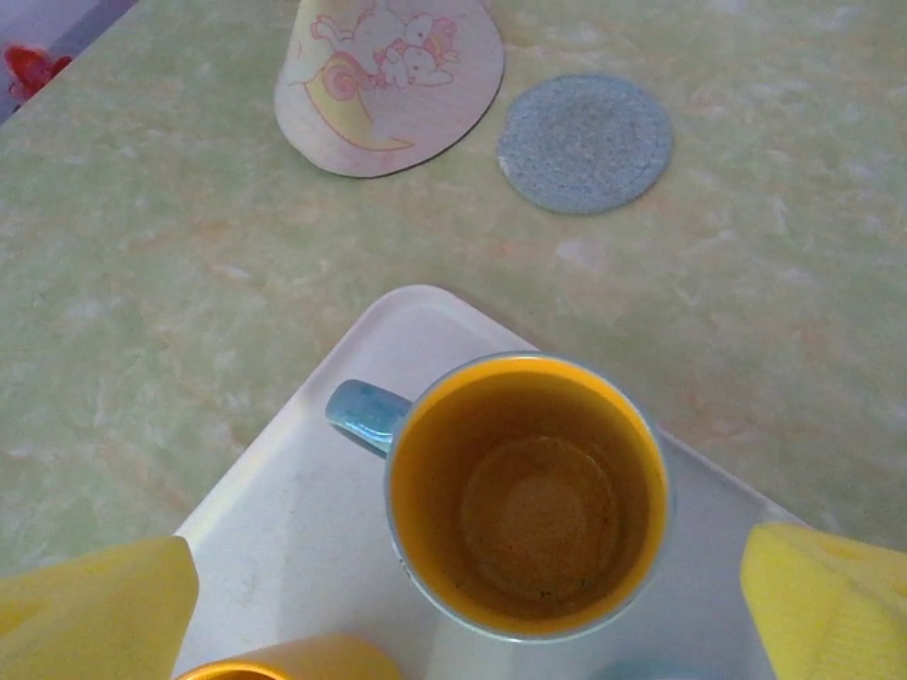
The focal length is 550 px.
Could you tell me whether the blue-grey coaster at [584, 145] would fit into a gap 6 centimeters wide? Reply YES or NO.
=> NO
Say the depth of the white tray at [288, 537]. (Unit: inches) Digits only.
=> 11.2
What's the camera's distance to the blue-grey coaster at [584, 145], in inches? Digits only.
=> 13.4
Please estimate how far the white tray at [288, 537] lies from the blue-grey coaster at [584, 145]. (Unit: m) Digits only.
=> 0.284
